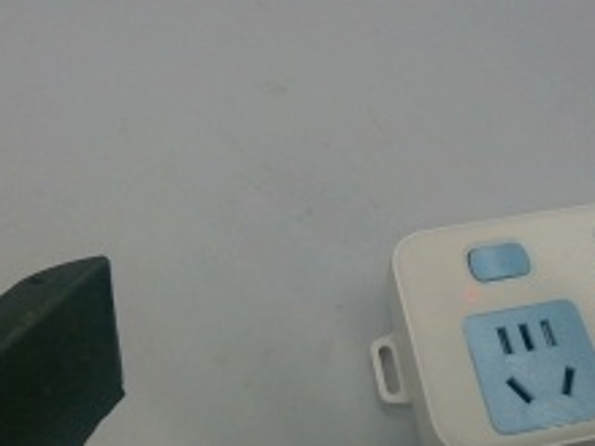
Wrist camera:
* **the spot at x=555, y=79 distance from viewpoint:** 10.1 inches.
* **the spot at x=593, y=74 depth:** 10.1 inches.
* **strip position in the image:** x=580, y=325
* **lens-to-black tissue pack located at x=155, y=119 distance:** Black tissue pack not visible.
